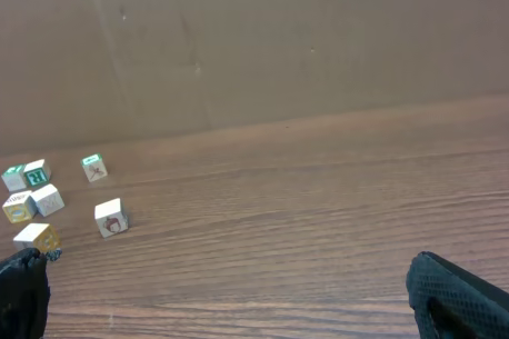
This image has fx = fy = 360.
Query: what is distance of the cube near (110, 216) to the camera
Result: 41.7cm
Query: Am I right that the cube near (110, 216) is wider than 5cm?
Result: nope
